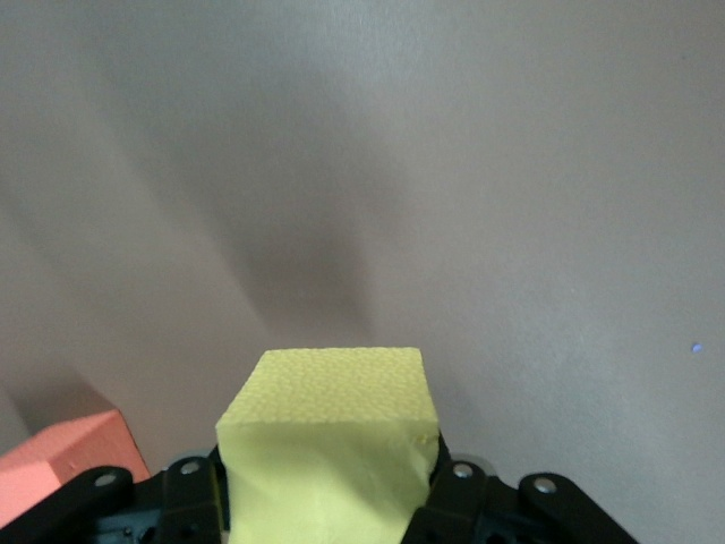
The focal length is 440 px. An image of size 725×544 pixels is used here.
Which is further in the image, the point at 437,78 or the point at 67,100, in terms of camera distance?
the point at 67,100

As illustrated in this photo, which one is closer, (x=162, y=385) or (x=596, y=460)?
(x=596, y=460)

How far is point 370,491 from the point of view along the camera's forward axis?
0.387 feet

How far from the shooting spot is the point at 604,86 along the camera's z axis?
0.732 feet

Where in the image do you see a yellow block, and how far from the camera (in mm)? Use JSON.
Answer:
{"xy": [329, 447], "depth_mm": 116}

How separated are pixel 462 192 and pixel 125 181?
0.202 metres

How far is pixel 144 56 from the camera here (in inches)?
9.77

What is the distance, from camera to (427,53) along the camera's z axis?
9.05 inches

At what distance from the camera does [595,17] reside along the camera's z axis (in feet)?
0.712

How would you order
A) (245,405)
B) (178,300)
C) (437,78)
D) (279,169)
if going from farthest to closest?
(178,300) > (279,169) > (437,78) > (245,405)

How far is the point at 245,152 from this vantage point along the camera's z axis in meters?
0.253

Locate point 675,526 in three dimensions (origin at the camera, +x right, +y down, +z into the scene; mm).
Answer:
(192, 155, 271)

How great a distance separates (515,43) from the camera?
0.734ft

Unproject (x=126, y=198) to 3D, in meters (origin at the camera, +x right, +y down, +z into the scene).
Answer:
(-0.148, -0.048, 0.268)

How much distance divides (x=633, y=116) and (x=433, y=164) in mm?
105

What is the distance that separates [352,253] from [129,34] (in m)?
0.177

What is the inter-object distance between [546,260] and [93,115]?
0.278 meters

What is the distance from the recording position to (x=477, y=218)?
245 millimetres
